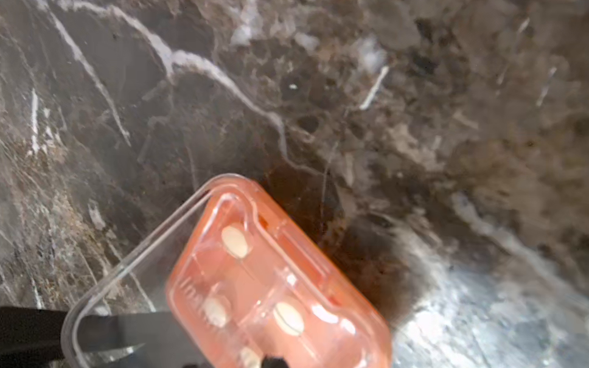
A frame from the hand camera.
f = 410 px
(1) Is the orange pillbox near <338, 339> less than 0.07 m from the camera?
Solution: no
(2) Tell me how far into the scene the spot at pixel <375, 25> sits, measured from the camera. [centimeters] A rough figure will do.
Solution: approximately 11 cm
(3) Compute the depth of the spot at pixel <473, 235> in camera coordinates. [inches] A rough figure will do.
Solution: approximately 4 in
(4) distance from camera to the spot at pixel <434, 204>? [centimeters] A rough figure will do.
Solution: approximately 11 cm
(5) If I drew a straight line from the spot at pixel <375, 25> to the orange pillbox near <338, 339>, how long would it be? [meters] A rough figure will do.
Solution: approximately 0.08 m
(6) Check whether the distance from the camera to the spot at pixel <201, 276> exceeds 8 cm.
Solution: yes
